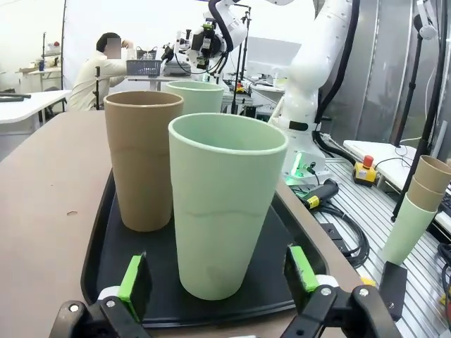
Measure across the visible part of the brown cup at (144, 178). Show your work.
Real span ~ 16.7 cm
Opposite edges: (144, 91), (144, 231)
Span in pixels = 231 - 91 = 140 px
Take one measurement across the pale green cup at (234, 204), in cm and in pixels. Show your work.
Real span ~ 7.0 cm
Opposite edges: (174, 208), (270, 203)
Span in pixels = sqrt((270 - 174)**2 + (208 - 203)**2) = 96 px
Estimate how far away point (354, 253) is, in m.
0.50
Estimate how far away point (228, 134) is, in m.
0.22
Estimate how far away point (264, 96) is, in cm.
225.8
